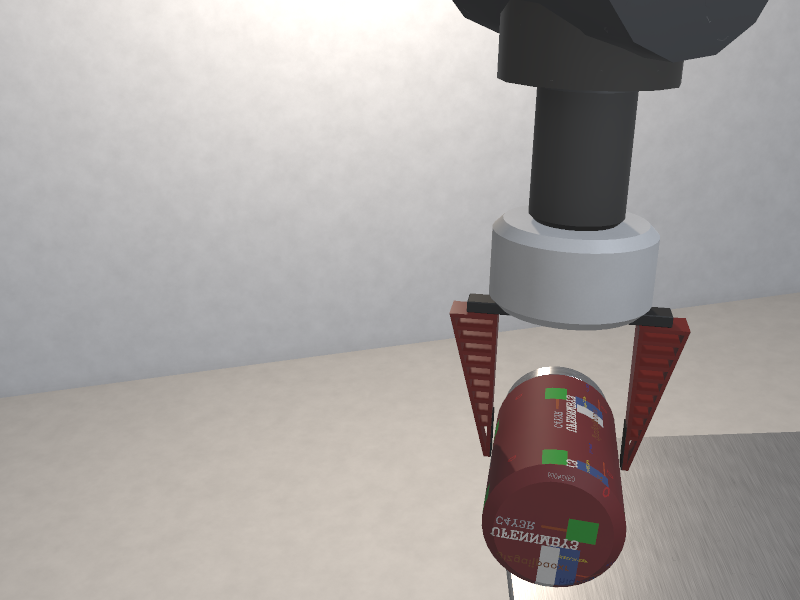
* **3D distance between pixel (757, 40) and the jar at (554, 481):** 290.6cm
* **farther one between pixel (623, 477) and pixel (622, 248):** pixel (623, 477)
* **estimated 3D distance, pixel (570, 277) to pixel (353, 112):** 248.0cm
* **the jar at (554, 481) depth estimate:** 42.0cm
* **sensor-to-pixel (22, 546) distance:** 228.5cm
* **pixel (799, 577) observed depth:** 81.3cm
